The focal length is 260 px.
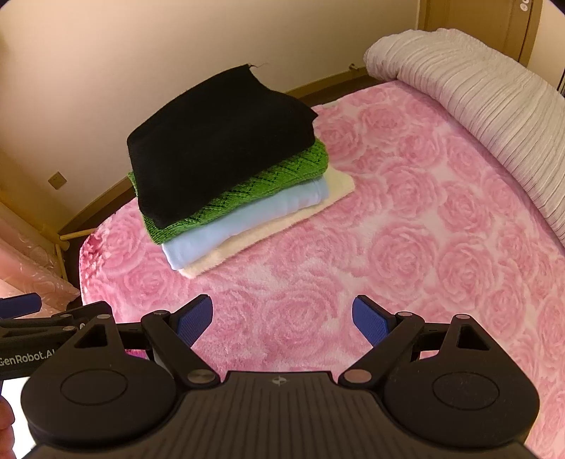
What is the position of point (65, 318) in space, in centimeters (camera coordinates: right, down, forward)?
(-11.5, 4.1, 10.3)

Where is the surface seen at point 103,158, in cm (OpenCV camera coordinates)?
(-87.6, -41.4, 106.2)

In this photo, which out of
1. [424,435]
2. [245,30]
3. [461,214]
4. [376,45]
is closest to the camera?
[424,435]

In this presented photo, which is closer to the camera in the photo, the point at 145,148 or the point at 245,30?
the point at 145,148

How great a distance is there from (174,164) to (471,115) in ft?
2.021

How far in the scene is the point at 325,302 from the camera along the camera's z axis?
0.388m

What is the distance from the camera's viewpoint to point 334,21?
1056 millimetres

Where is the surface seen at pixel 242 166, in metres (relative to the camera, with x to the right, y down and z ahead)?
(-0.044, -0.088, 0.306)

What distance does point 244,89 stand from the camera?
1.145 feet

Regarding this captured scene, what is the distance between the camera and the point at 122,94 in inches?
34.76

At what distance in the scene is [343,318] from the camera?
0.375m

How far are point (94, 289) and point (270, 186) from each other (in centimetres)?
38.1

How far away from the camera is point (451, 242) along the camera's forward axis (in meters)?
0.407

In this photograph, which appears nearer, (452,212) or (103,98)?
(452,212)

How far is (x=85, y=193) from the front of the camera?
1130 millimetres

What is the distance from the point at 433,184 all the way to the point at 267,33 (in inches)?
43.15

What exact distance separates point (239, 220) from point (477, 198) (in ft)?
1.544

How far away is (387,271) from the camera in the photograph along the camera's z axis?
1.312 feet

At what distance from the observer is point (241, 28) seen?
0.913m

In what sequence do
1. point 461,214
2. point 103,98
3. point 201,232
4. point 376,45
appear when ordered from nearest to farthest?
1. point 201,232
2. point 461,214
3. point 376,45
4. point 103,98

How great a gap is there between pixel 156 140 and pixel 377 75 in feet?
2.186

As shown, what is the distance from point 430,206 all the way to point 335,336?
0.974ft

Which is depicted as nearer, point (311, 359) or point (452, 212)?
point (311, 359)
